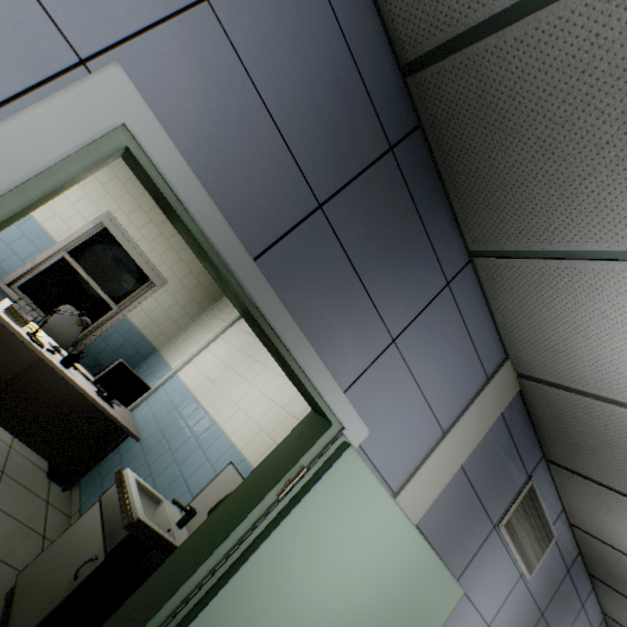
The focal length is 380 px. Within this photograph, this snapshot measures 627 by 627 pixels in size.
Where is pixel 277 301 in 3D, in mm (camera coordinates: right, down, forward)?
(-156, -51, 1593)

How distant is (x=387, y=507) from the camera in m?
1.99

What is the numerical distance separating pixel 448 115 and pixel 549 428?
228 cm

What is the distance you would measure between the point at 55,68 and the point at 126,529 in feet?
7.20

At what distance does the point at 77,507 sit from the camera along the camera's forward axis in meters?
3.64

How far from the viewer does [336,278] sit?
1777 millimetres

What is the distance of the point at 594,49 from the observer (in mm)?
1257

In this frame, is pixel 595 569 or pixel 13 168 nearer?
pixel 13 168

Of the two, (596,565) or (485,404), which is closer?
(485,404)

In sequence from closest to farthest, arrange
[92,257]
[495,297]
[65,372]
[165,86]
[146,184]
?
[165,86] < [146,184] < [495,297] < [65,372] < [92,257]

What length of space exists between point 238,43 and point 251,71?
97 mm

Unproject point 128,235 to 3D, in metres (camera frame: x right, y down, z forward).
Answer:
(-2.80, -1.17, 5.65)

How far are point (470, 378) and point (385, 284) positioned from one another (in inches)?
38.8

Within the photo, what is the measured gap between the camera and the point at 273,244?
158cm

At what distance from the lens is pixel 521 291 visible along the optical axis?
2.12 metres

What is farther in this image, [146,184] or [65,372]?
[65,372]

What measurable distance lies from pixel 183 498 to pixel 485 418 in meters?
2.38

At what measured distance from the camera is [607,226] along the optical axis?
1.58 meters

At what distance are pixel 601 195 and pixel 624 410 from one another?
1333mm

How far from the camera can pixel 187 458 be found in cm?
341

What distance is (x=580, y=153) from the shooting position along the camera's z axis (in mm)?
1480

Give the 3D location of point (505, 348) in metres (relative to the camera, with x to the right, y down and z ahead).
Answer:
(1.26, 0.23, 2.57)

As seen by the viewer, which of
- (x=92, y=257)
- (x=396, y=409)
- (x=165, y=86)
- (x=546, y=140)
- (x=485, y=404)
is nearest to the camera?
(x=165, y=86)
